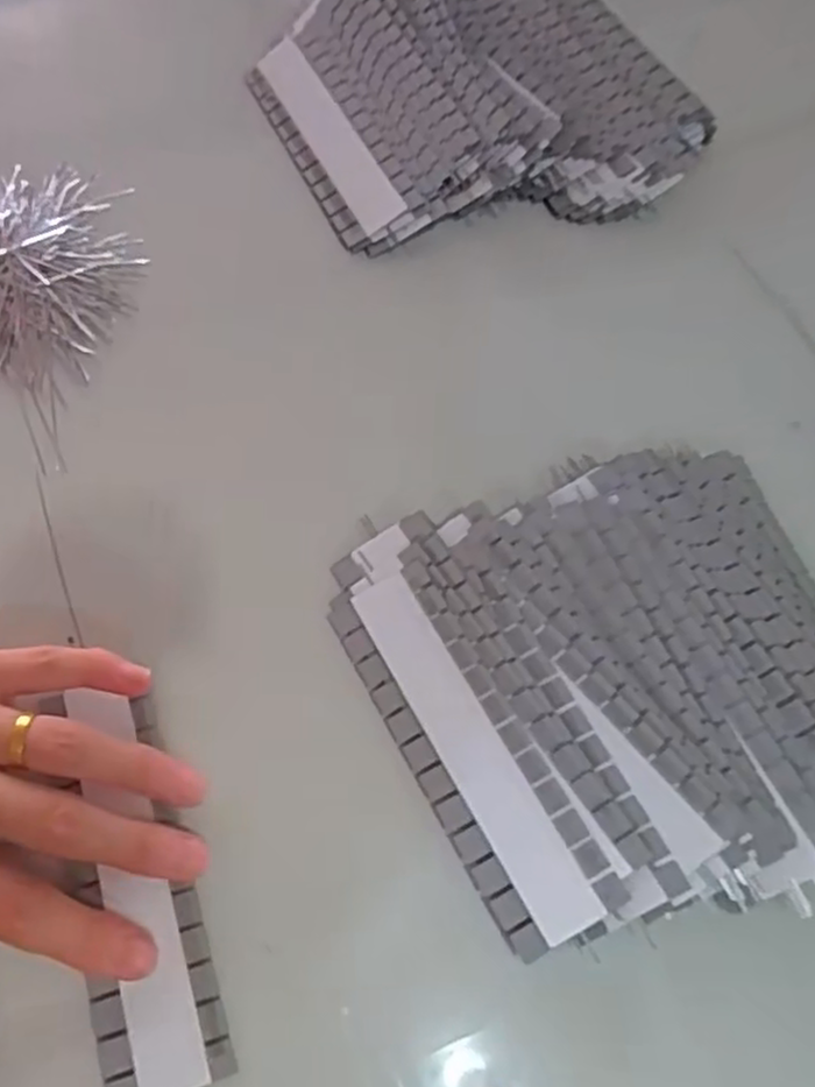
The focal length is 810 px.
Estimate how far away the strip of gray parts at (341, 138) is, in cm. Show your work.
Endpoints: (272, 49), (390, 225)
Real size ≈ 10.1 cm
Size in pixels = √((390 - 272)² + (225 - 49)²) = 212 px
Distance = focal length × real size / size in pixels = 810 × 10.1 / 212 = 38.6 cm
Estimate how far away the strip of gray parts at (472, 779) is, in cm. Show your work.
Endpoints: (344, 557), (559, 944)
Real size ≈ 14.9 cm
Size in pixels = √((559 - 344)² + (944 - 557)²) = 443 px
Distance = focal length × real size / size in pixels = 810 × 14.9 / 443 = 27.2 cm
